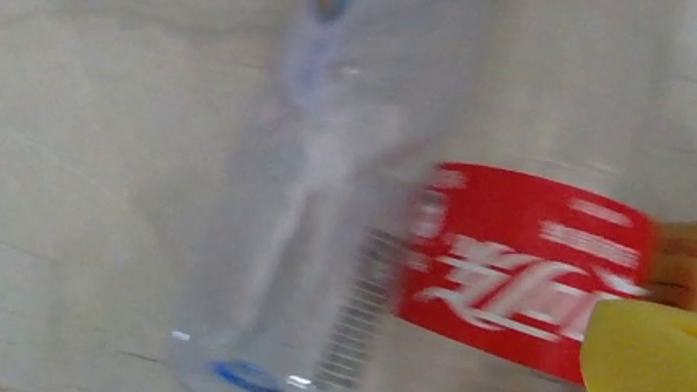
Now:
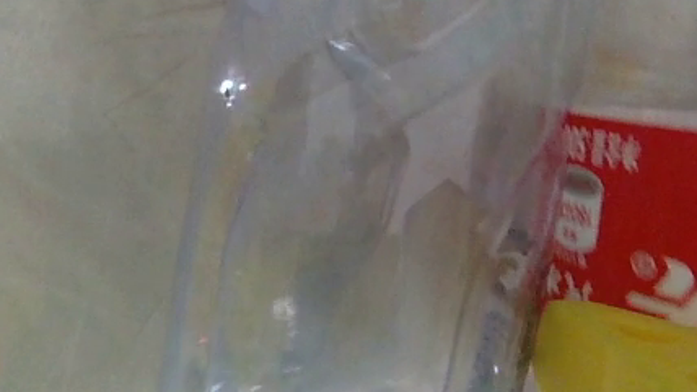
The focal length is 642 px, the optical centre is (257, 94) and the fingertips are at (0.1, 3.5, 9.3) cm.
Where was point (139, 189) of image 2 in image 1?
[190, 158]
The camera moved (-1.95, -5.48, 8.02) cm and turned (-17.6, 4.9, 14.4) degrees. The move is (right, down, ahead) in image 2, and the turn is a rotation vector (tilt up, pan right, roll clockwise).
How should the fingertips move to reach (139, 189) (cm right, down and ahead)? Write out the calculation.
Match in image 1: (190, 158)
Lens distortion: small
With the camera's turn undone = (190, 158) rotated by (17.6, -4.9, -14.4) degrees = (126, -17)
Parallax in y = -17 − 189 = -206 px
Pixels from centre = -17 − 94 = -111 px
Depth = (focal length × move down − pixels from centre × move ahead) / parallax = (642 × (-5.48) − (-111) × 8.02) / (-206) = (-3518.16 − (-890.22)) / (-206) = -2627.94 / (-206) = 12.8 cm
Right of the camera = (x − centre x) × depth / focal length = (139 − 257) × 12.8 / 642 = -2.4 cm
Down from the camera = (y − centre y) × depth / focal length = (189 − 94) × 12.8 / 642 = 1.9 cm
Offset = (right, down, depth) − fingertips = (-2.4, 1.9, 12.8) − (0.1, 3.5, 9.3) = (-2.5, -1.6, 3.5) cm
Between the fingers? no
